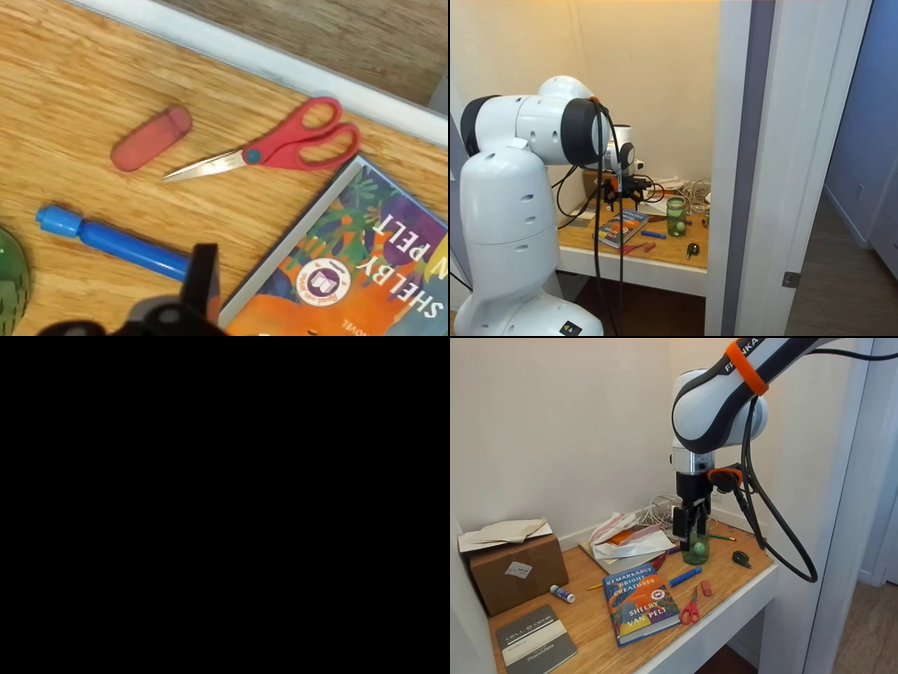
Question: In this picture, how far from the camera is the spot at (286, 179)? Tell me briefly.
Answer: The camera sees the spot at (286, 179) at a depth of 36.7cm.

Question: what depth is the spot at (173, 244) at
Tell me briefly.
Answer: In this image, the depth of the spot at (173, 244) is roughly 38.1cm.

Question: how far away is the marker @ (122, 245) from the camera in this shot
Tell me briefly.
Answer: Seen from the camera, the marker @ (122, 245) lies at a depth of 36.5cm.

